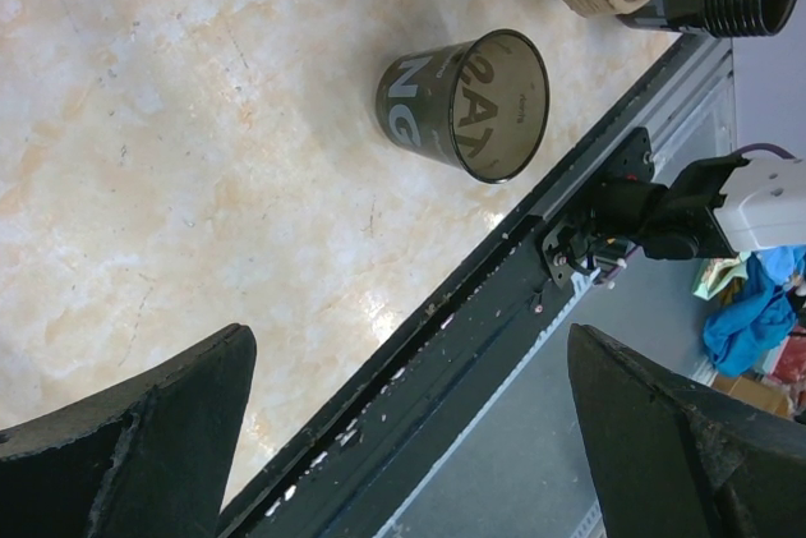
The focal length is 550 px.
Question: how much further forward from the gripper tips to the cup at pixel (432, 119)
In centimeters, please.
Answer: 19.3 cm

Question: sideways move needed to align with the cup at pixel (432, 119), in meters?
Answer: 0.013 m to the right

